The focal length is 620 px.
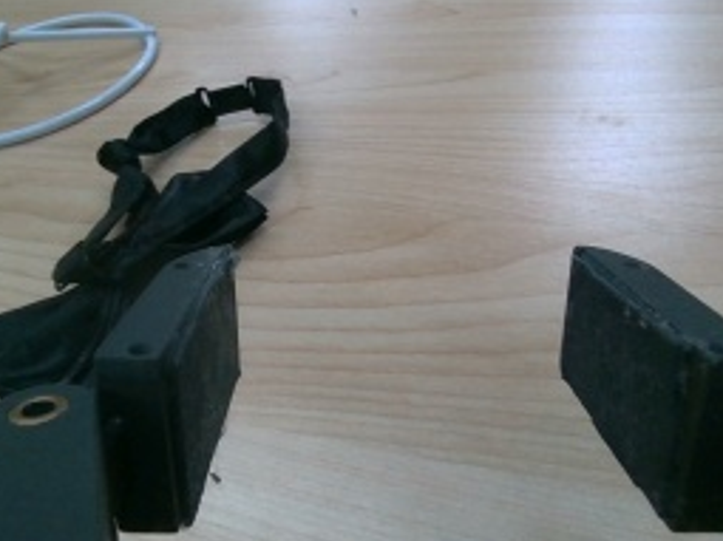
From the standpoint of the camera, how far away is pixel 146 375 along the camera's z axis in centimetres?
6.8

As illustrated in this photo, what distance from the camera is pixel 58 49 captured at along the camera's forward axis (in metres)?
0.351

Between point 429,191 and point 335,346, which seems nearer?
point 335,346

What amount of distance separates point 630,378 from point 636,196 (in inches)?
5.40

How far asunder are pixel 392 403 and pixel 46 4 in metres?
0.394

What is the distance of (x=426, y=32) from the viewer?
300 mm

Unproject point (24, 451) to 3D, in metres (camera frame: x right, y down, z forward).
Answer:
(-0.033, 0.018, 0.060)

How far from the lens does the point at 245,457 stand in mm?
155

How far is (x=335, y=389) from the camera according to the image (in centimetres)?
16.5

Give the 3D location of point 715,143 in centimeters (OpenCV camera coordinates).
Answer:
(12.3, -4.4, 21.4)

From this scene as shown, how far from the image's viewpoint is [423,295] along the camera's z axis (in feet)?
0.604

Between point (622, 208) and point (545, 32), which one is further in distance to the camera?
point (545, 32)

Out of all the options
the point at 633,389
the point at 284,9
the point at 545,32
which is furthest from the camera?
the point at 284,9

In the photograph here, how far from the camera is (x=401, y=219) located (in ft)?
0.684

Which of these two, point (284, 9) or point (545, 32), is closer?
point (545, 32)

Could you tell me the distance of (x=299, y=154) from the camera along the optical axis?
243 millimetres

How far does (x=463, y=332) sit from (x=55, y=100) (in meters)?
0.249

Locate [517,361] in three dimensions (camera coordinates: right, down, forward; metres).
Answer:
(0.041, 0.024, 0.164)

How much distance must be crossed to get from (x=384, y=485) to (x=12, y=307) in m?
0.141

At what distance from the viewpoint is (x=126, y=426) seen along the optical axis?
0.069 m

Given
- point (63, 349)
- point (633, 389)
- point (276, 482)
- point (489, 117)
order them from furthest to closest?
point (489, 117)
point (63, 349)
point (276, 482)
point (633, 389)

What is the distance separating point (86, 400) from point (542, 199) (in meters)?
0.170

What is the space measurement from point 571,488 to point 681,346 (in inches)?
3.16
